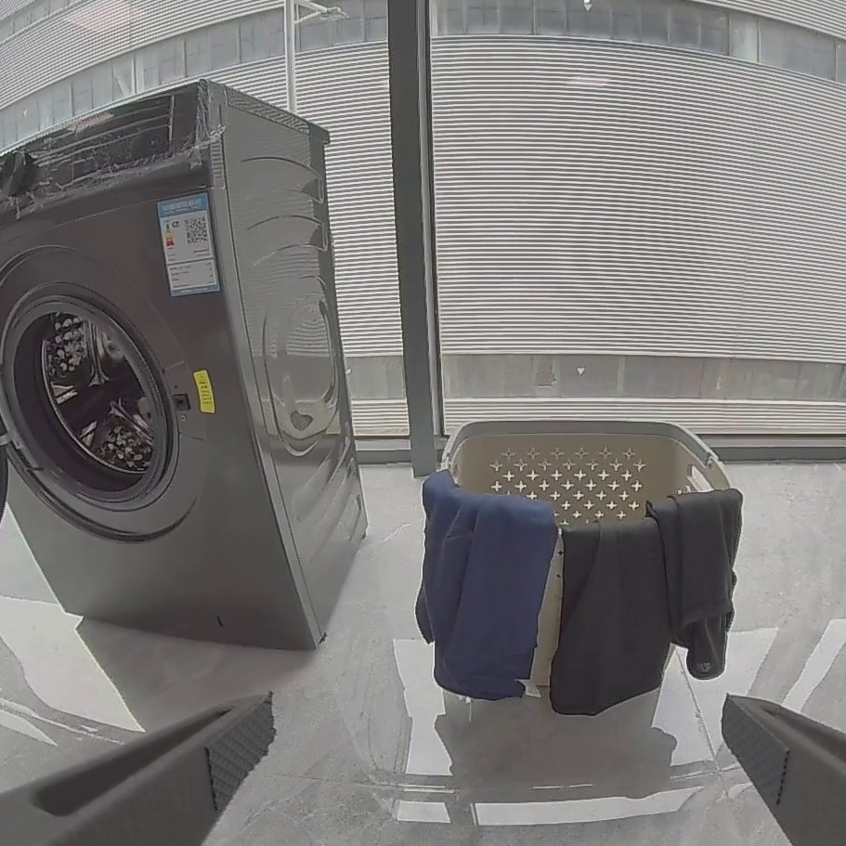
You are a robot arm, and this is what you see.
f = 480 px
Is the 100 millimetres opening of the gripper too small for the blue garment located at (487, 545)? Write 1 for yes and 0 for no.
1

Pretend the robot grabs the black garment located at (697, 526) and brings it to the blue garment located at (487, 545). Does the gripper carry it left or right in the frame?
left

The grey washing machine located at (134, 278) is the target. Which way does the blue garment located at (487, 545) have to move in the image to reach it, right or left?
left

